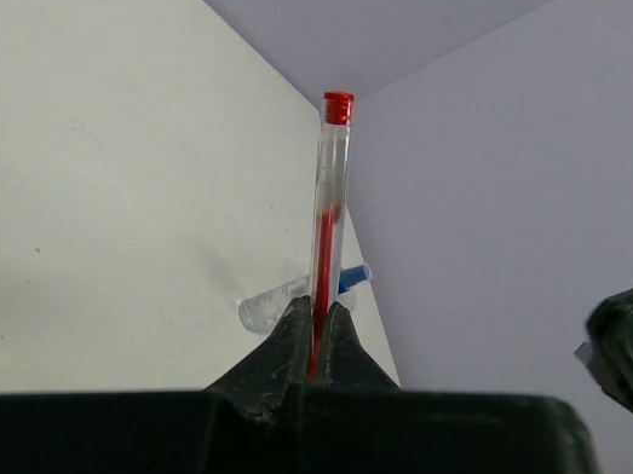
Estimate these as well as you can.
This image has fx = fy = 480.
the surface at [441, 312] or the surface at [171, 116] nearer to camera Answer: surface at [171, 116]
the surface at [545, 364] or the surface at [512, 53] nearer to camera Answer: surface at [545, 364]
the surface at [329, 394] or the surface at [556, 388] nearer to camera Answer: surface at [329, 394]
